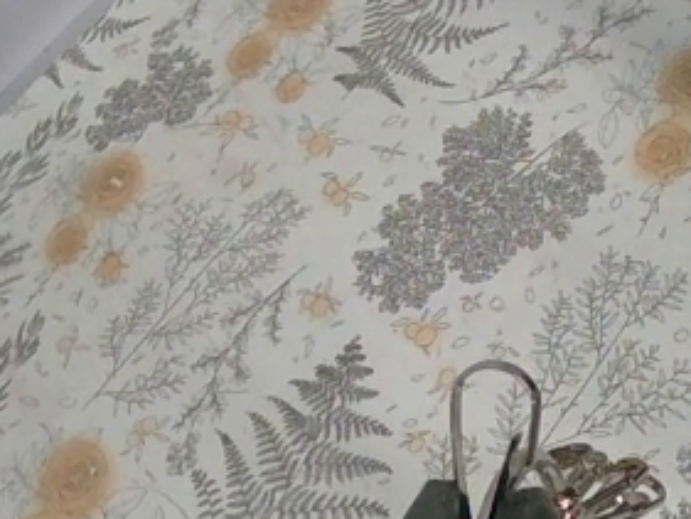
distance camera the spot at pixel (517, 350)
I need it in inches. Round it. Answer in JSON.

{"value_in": 17}

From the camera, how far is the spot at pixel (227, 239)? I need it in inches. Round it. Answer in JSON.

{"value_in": 21}

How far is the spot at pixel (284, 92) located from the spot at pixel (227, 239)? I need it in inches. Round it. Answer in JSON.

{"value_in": 4}

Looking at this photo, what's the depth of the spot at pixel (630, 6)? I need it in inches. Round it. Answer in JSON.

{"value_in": 19}

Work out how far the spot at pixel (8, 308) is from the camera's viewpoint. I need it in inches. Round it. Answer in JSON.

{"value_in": 22}

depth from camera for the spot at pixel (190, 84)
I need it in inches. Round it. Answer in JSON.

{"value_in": 23}

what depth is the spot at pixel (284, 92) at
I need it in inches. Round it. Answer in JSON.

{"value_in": 22}

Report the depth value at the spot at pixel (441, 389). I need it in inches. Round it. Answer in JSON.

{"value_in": 17}

